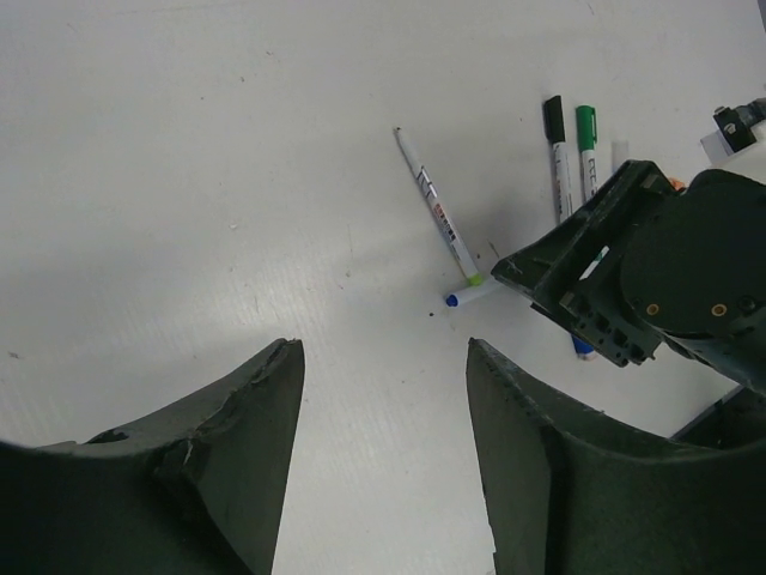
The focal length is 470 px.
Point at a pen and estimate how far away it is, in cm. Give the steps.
Position in the image: (445, 224)
Endpoints: (395, 128), (477, 284)
Size in the image = √((477 − 395)² + (284 − 128)²) = 176 px
True size ≈ 13.1 cm
Distance = focal length × true size ÷ size in the image = 470 × 13.1 ÷ 176 = 35.0 cm
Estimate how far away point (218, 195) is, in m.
0.294
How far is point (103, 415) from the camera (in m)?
0.262
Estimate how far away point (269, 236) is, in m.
0.306
